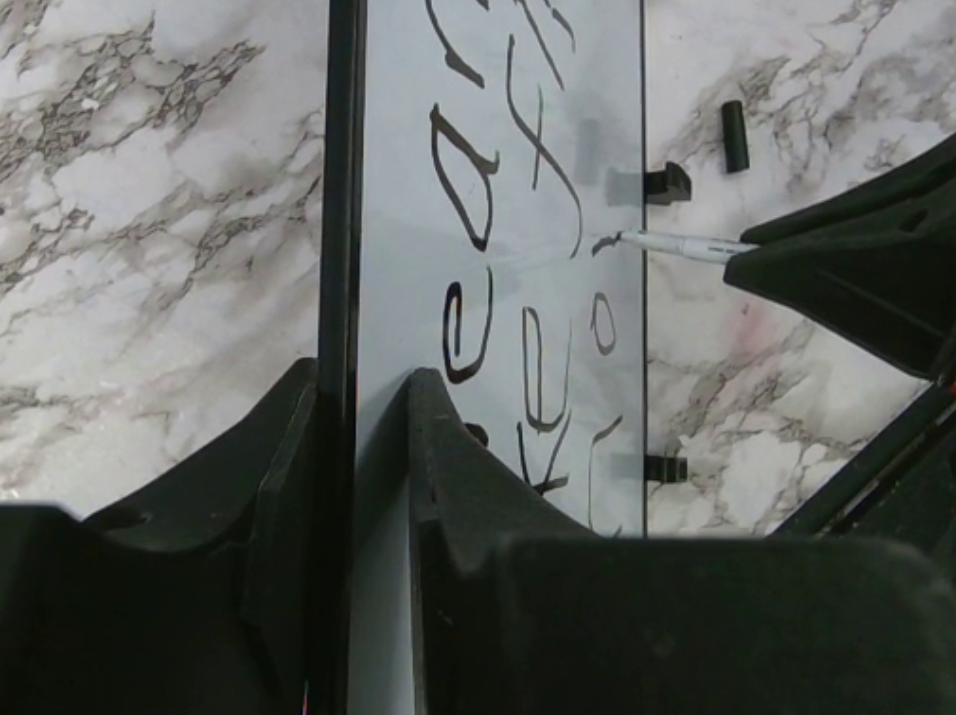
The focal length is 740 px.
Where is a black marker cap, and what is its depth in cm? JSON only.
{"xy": [733, 110], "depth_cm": 42.1}
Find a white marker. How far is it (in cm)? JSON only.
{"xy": [699, 248], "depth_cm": 31.1}
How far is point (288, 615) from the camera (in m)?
0.09
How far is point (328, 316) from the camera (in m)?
0.13
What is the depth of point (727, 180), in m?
0.42
